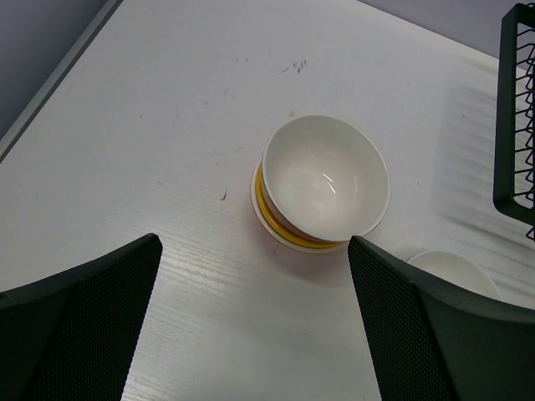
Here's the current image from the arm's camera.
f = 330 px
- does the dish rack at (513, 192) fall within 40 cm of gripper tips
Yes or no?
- yes
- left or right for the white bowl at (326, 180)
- right
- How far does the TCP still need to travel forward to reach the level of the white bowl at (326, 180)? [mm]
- around 141 mm
